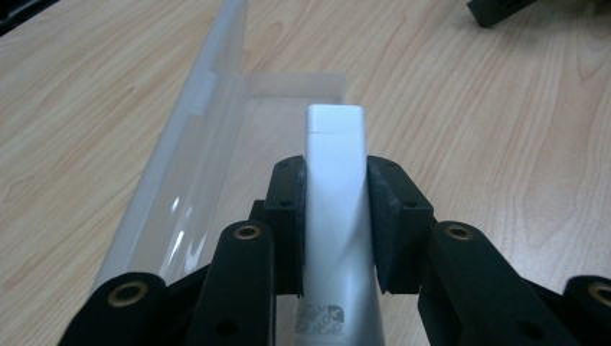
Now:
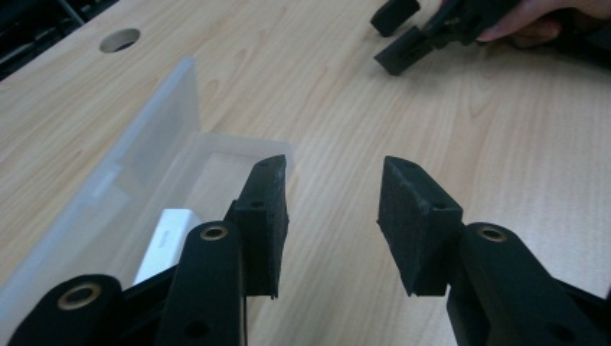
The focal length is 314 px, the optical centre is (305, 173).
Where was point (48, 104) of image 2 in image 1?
[94, 37]
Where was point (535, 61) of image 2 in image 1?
out of view
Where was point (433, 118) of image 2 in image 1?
[534, 78]
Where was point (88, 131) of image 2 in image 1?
[140, 68]
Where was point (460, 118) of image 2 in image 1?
[567, 80]
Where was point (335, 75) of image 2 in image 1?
[415, 25]
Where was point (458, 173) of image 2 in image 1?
[568, 139]
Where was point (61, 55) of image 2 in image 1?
out of view
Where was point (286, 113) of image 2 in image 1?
[362, 61]
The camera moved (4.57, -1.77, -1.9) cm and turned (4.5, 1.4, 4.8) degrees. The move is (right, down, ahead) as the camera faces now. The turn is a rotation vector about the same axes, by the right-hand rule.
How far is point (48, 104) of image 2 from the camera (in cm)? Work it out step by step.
Same point in image 1: (94, 37)
Lens distortion: small
With the camera's turn undone = (94, 37) rotated by (-4.5, -1.4, -4.8) degrees = (79, 81)
Parallax in x = 79 - 48 = 31 px
Pixels from centre = 79 - 305 = -226 px
Depth = (focal length * move right - pixels from centre * move ahead) / parallax = (314 * 4.57 - (-226) * (-1.9)) / 31 = (1434.98 - 429.4) / 31 = 1005.58 / 31 = 32.4 cm
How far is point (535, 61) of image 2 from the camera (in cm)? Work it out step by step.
Same point in image 1: out of view, so can't triangulate
Depth by eye: about 25.1 cm
